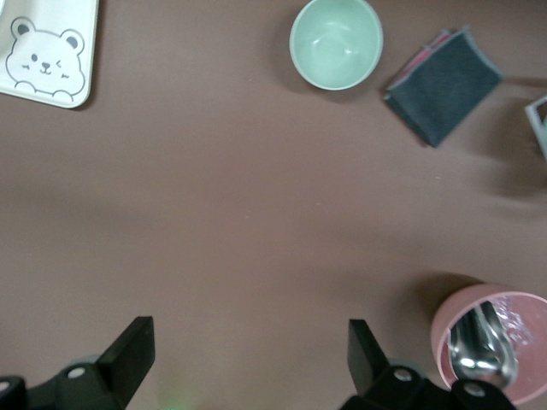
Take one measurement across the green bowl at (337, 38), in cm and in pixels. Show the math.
Actual span ≈ 12.2 cm
Edge pixels: (290, 45), (382, 45)
Apparent span = 382 - 290 = 92 px
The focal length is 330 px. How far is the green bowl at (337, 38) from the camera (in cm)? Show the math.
Depth = focal length × actual span / apparent span = 330 × 12.2 / 92 = 43.8 cm
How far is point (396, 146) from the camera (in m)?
0.517
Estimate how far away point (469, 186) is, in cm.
53.1
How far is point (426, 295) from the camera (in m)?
0.575
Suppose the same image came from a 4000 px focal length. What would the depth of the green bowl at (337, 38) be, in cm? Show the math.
Depth = focal length × actual span / apparent span = 4000 × 12.2 / 92 = 530.4 cm
